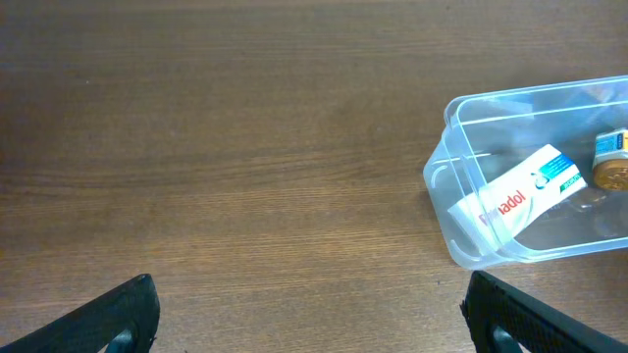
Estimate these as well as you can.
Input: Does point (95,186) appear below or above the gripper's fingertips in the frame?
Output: In the frame, point (95,186) is above the gripper's fingertips.
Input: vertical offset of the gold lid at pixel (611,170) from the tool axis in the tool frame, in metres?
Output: Shift 0.059 metres down.
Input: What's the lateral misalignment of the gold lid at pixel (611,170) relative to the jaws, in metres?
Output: It's 0.295 metres to the right.
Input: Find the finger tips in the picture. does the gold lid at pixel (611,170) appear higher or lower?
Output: The gold lid at pixel (611,170) is higher in the picture.
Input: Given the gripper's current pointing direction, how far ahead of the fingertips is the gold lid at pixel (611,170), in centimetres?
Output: About 21.5 centimetres, forward only.
